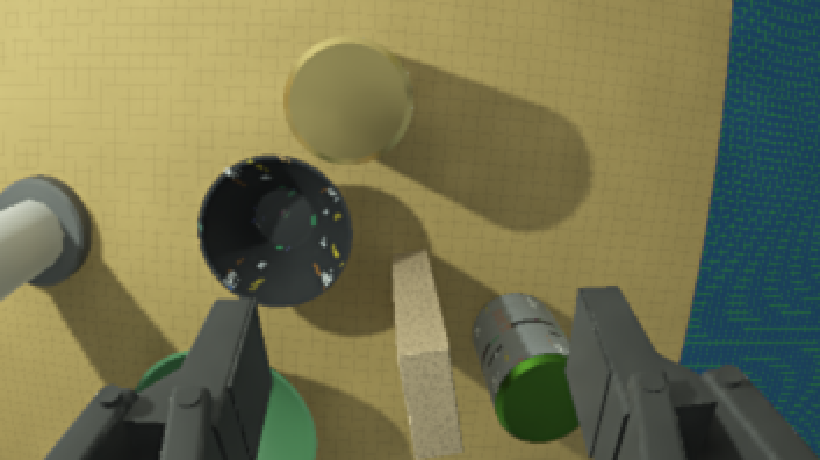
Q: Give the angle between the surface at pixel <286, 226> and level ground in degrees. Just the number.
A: 0
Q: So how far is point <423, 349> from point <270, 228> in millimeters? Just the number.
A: 203
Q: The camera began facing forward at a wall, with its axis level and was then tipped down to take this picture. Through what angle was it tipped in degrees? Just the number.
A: 76
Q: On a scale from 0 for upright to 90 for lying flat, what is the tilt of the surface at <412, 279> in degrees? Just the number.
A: 0
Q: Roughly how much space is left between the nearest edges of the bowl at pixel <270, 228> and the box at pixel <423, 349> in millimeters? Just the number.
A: 32
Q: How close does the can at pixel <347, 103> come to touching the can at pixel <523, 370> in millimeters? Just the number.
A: 151
